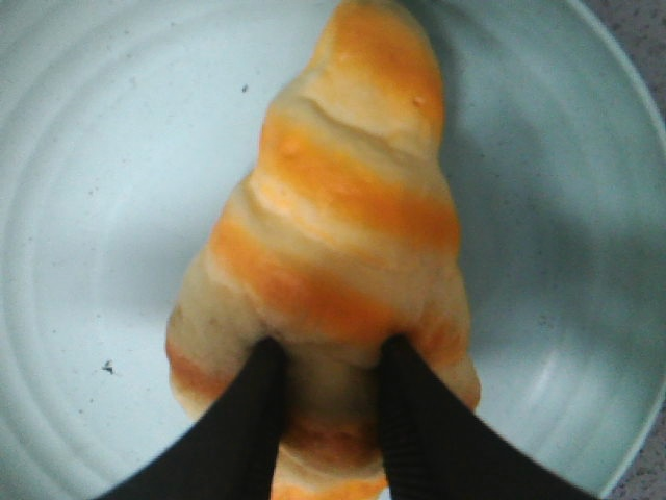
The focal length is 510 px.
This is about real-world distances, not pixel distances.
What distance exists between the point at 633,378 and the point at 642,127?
71 mm

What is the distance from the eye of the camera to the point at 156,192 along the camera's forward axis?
0.13m

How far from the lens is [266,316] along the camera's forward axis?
10.5 cm

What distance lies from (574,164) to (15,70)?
13.7 cm

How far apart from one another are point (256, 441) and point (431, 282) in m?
0.05

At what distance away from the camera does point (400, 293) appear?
106mm

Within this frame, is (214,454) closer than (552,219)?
Yes

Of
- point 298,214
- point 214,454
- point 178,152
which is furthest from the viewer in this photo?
point 178,152

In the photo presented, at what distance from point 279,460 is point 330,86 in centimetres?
7.8

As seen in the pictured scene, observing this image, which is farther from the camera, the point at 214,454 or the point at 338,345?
the point at 338,345

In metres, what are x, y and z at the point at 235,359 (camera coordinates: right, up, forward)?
(-0.022, -0.026, 0.110)

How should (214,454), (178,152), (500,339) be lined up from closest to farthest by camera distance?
(214,454) → (178,152) → (500,339)

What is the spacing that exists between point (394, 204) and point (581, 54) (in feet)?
0.19

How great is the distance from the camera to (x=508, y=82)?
5.04 inches

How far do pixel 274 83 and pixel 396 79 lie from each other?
0.114ft

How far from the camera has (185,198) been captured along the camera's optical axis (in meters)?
0.13

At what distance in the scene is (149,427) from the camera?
0.485 ft

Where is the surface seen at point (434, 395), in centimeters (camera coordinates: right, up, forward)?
(1.7, -2.7, 8.8)

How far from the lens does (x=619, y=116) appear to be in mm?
123

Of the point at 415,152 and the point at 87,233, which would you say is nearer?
the point at 415,152

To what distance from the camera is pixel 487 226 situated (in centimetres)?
14.1

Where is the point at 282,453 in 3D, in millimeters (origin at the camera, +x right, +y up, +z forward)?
(-11, -45, 107)

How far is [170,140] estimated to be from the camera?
0.13 m
